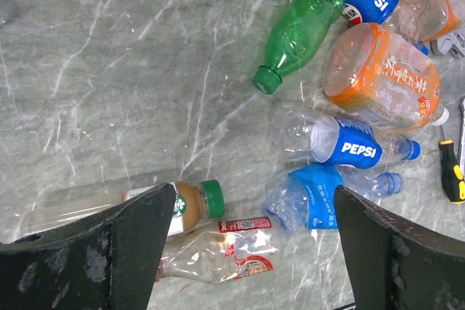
How much approach distance remains between the fingertips and the yellow-handled screwdriver seen at (x=454, y=186)? Use a full sentence. Answer: In the gripper's forward direction, the gap from the tips to the yellow-handled screwdriver seen at (x=454, y=186) measures 16.2 cm.
I'm aiming for the green bottle seen at (x=300, y=29): left or right from here? Use a full sentence. Answer: With respect to the fingers, the green bottle seen at (x=300, y=29) is located on the right.
how much further does the gripper need to advance to be level with the red-white label seen at (x=256, y=223)
Use a full sentence. Answer: Counting only the direction the gripper points, the red-white label seen at (x=256, y=223) is ahead of the jaw tips by 5.2 cm.
Does the end effector need a leftward or rightward shift to align with the yellow-handled screwdriver seen at (x=454, y=186)? Use a full sentence. Answer: Relative to the end effector, the yellow-handled screwdriver seen at (x=454, y=186) falls on the right.
How far is the green bottle seen at (x=300, y=29) beyond where the jaws currently end, along the gripper axis? Use a full sentence. Answer: Along the gripper's pointing direction, the green bottle seen at (x=300, y=29) lies ahead of the fingertips by 22.8 cm.
